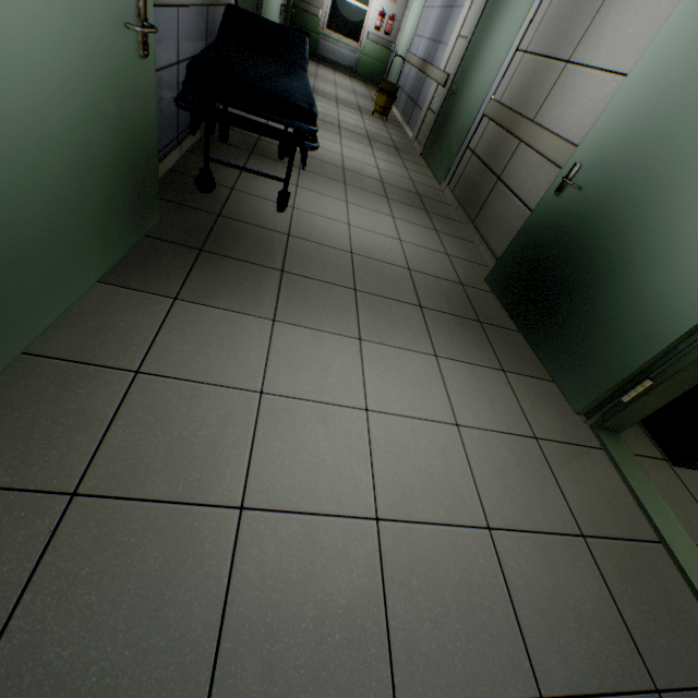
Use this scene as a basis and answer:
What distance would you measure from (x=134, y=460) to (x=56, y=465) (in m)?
0.21

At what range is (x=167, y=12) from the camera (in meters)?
2.18

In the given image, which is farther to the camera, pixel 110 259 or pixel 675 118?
pixel 675 118

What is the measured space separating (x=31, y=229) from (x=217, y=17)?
132 inches

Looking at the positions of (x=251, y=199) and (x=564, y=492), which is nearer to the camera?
(x=564, y=492)

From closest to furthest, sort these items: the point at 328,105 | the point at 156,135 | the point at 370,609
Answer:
the point at 370,609
the point at 156,135
the point at 328,105

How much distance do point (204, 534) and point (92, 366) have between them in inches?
31.7

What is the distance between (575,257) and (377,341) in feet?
4.77

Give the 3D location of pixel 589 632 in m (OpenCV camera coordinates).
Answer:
(0.88, 1.04, 1.28)

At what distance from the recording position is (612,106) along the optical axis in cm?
220

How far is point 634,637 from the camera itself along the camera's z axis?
1.33 meters

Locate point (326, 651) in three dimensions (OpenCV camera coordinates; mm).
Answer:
(-64, 869, 1002)

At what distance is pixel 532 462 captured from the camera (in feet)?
5.88

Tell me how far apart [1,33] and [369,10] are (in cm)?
1248

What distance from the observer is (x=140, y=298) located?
171 centimetres

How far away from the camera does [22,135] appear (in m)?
1.05

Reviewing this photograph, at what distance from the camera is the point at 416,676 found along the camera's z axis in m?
1.03

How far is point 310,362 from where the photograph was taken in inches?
69.9

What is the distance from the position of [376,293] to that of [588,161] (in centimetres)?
163

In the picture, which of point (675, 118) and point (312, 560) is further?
point (675, 118)

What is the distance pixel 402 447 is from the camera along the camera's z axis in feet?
5.23

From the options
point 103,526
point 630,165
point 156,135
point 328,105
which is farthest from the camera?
point 328,105

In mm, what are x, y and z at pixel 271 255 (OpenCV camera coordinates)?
(-524, -626, 2344)
